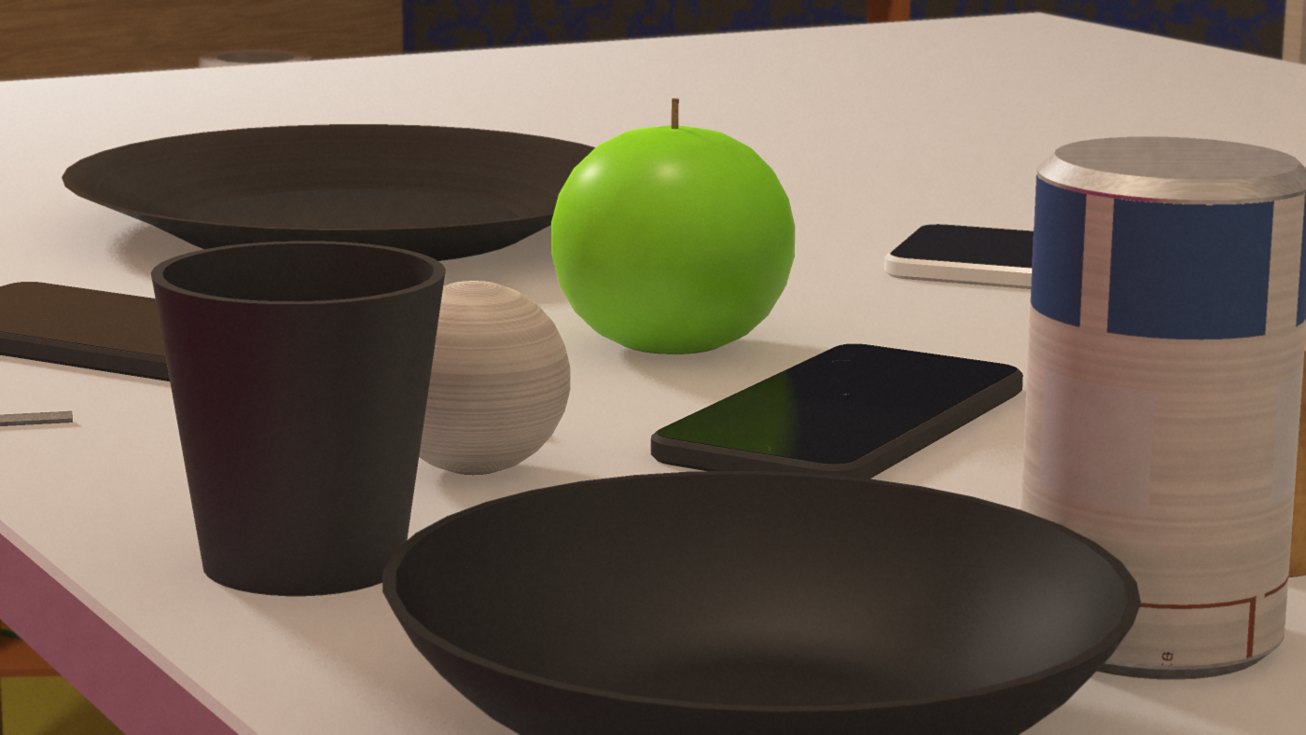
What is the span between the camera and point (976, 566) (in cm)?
71.6

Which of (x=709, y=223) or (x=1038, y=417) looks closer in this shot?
(x=1038, y=417)

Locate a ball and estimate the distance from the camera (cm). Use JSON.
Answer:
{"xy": [493, 380], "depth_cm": 84.4}

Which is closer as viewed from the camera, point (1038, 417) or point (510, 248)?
point (1038, 417)

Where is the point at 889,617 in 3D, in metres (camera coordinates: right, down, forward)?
(0.057, 0.060, 0.719)

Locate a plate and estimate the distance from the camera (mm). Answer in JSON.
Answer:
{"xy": [338, 186], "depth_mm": 1282}

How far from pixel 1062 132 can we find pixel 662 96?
0.723ft

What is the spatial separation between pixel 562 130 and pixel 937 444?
1.893 feet

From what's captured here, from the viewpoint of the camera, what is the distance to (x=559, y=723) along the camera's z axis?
606 millimetres

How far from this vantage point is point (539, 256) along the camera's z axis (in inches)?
46.14

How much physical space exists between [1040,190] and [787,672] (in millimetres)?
130

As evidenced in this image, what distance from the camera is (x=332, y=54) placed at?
18.079 ft

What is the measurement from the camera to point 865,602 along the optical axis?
0.724 metres

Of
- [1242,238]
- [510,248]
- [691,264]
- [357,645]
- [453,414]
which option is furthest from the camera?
[510,248]

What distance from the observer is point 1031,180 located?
1344 millimetres

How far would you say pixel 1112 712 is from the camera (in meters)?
0.692

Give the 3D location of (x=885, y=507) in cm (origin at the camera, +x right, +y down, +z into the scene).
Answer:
(5.8, 3.5, 73.6)

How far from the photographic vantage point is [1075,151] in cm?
71.7

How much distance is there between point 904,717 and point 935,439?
12.85 inches
